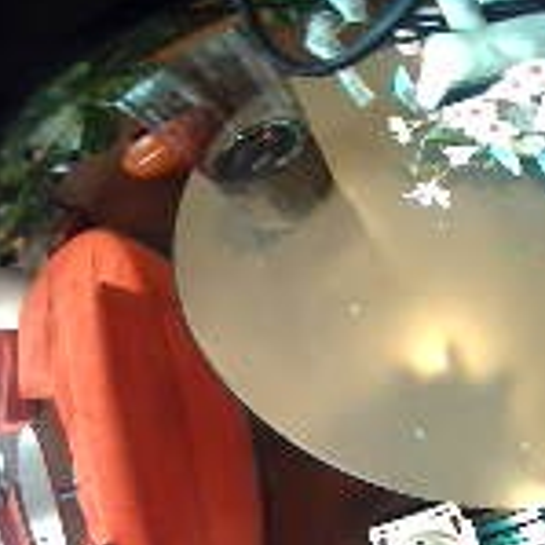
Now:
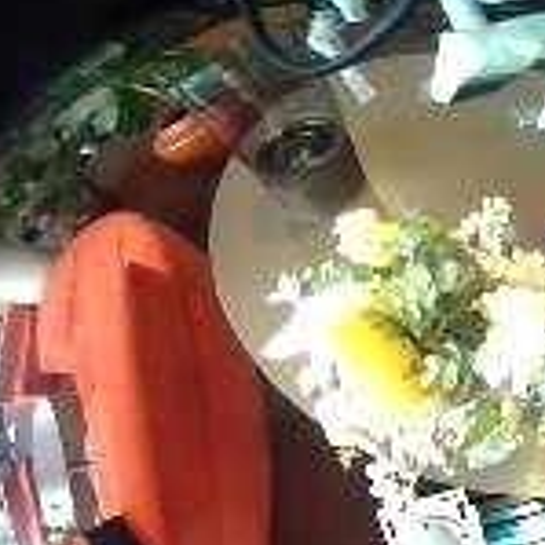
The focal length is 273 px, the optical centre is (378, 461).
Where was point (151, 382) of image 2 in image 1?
[129, 406]
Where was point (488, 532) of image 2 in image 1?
[485, 543]
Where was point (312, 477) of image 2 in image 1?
[302, 490]
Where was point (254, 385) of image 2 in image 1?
[230, 404]
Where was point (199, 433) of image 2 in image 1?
[182, 455]
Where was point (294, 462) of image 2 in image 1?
[282, 477]
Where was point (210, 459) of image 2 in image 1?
[195, 480]
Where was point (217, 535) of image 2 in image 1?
out of view
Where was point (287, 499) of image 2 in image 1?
[277, 514]
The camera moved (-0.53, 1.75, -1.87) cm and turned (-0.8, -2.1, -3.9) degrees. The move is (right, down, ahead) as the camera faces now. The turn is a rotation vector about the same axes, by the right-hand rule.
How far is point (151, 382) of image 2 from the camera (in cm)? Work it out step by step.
In image 1: (129, 406)
Lens distortion: too large to triangulate
Estimated depth ≈ 57.0 cm
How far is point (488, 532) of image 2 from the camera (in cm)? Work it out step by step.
In image 1: (485, 543)
Lens distortion: too large to triangulate
Estimated depth ≈ 38.0 cm
